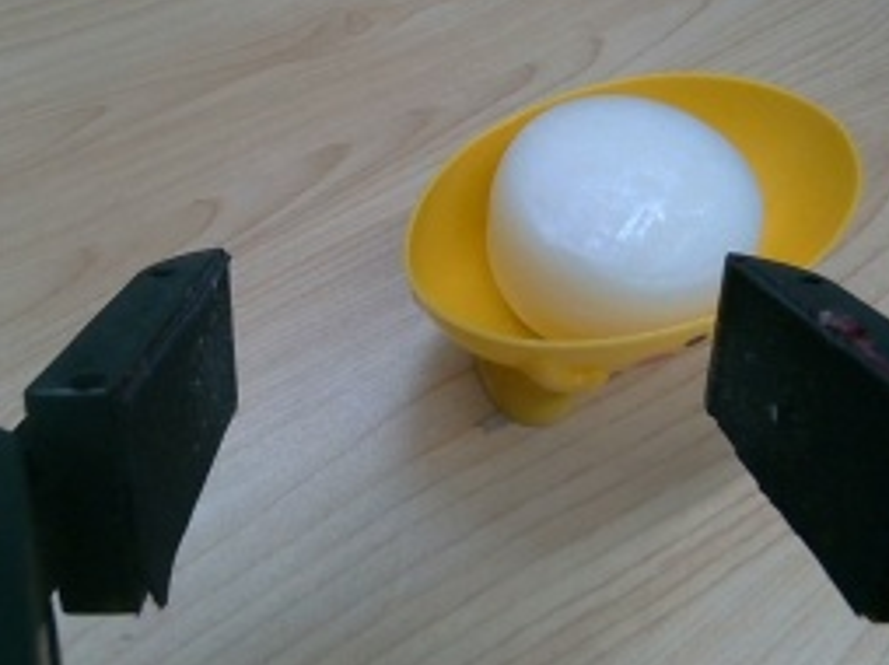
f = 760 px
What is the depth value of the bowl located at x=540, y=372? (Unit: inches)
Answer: 6.9 inches.
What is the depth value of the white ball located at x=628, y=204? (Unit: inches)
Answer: 6.9 inches.
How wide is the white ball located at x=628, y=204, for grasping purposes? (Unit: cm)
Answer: 6.3 centimetres.
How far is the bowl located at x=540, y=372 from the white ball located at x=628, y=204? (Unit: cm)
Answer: 4.4 centimetres.
